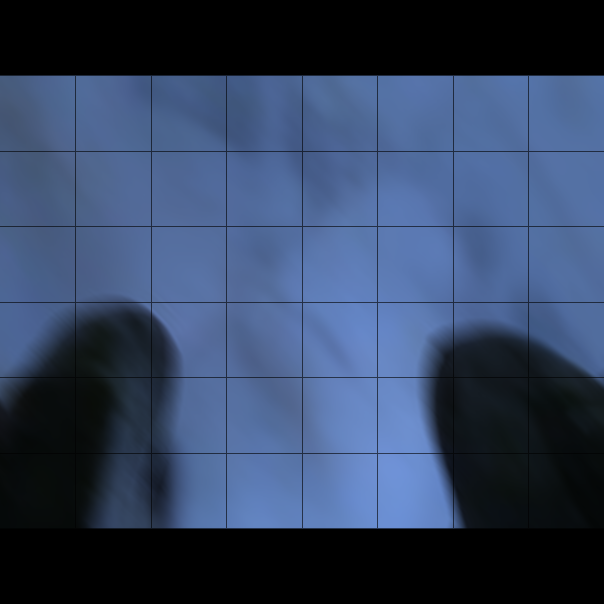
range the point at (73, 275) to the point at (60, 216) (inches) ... 1.9
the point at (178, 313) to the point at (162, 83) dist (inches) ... 7.4
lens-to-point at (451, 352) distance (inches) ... 4.0
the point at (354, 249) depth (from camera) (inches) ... 25.6
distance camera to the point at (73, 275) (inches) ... 24.5
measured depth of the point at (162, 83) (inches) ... 24.9
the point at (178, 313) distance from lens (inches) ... 24.9
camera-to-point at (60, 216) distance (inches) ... 24.5
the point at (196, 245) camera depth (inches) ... 25.0
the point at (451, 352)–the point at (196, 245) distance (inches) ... 21.5
